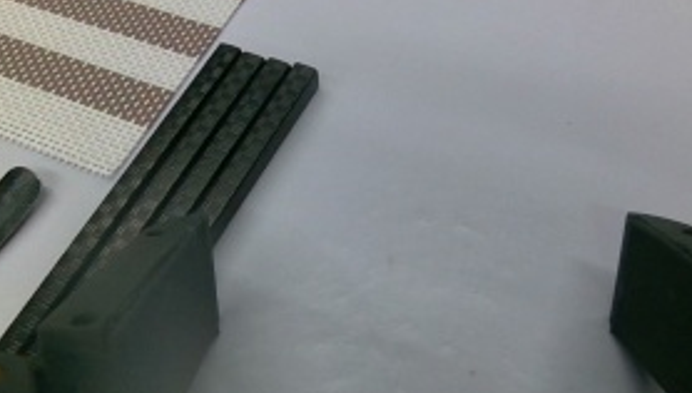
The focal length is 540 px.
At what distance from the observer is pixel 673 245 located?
0.246 feet

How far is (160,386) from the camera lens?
0.073 m

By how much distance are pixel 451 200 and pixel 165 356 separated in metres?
0.066

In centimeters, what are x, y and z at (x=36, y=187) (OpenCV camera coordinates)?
(-6.6, -0.2, 11.6)

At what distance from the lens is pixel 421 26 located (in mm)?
141

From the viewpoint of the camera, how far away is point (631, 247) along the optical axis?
0.083 m

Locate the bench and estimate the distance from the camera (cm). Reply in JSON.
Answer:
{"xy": [536, 73], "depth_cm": 13.2}

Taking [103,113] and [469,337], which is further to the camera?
[103,113]

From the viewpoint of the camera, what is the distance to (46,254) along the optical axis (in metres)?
0.112

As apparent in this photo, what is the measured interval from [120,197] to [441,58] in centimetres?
8.1

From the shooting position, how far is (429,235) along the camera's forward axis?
0.364 ft

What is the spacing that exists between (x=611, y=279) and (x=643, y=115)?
1.74 inches

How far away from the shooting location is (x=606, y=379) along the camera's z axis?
0.095m

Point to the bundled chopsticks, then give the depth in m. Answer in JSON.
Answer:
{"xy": [177, 180], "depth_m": 0.114}

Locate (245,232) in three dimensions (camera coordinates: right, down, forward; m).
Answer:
(-0.021, 0.008, 0.113)

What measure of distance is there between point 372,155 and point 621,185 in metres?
0.055

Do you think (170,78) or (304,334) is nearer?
(304,334)

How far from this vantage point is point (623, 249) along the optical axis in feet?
0.279
